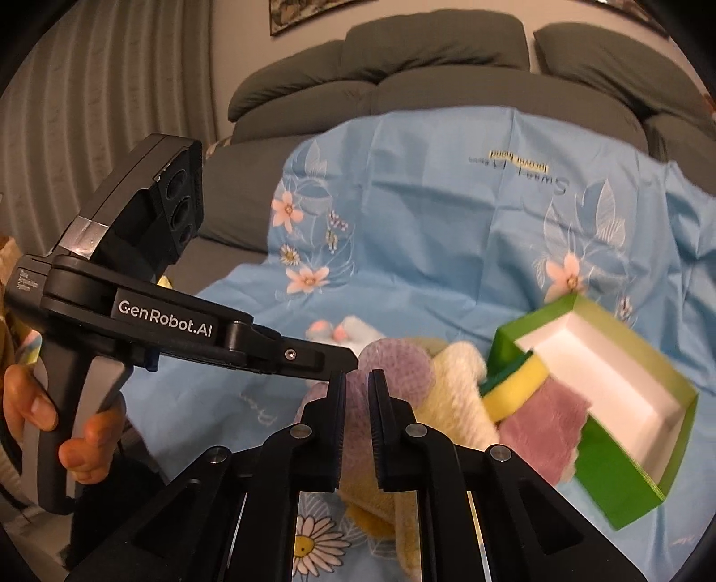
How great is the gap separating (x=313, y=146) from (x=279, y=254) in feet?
0.886

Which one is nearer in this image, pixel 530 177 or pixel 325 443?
pixel 325 443

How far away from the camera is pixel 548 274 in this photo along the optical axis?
0.336 m

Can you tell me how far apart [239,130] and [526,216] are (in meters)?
1.069

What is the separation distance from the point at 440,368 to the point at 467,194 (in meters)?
0.299

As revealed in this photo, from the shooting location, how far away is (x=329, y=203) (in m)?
0.565

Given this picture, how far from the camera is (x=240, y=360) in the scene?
8.9cm

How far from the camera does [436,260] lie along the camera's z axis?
1.512ft

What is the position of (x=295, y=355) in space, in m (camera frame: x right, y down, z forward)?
(-0.027, 0.022, 0.120)

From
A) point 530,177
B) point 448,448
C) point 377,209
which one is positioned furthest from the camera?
point 377,209

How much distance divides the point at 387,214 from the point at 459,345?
1.039 feet

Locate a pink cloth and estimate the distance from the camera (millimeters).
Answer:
[546,425], 174 millimeters

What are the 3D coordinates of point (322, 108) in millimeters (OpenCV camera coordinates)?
(-96, -585, 660)

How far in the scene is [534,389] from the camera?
0.577ft

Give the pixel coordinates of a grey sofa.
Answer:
(402,62)

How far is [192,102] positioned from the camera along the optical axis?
108.4cm

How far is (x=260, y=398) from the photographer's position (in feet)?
1.000

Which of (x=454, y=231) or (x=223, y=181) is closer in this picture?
(x=454, y=231)

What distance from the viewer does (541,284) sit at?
1.132 ft
